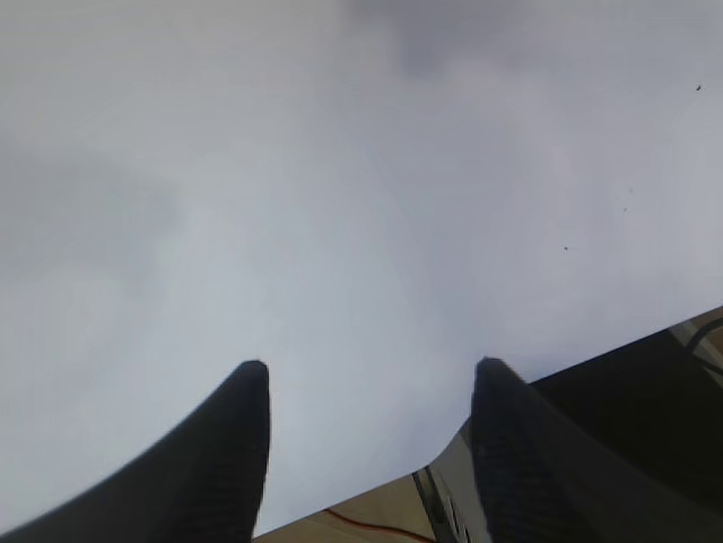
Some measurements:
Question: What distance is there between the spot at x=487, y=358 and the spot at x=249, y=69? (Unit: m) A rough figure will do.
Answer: 0.22

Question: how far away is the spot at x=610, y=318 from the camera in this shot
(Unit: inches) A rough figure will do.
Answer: 13

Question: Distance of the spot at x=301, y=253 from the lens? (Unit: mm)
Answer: 320

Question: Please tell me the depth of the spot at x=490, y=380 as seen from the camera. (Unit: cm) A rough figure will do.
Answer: 11

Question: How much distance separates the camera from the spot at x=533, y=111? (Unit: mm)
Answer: 315

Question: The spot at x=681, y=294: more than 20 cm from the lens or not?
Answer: Yep.

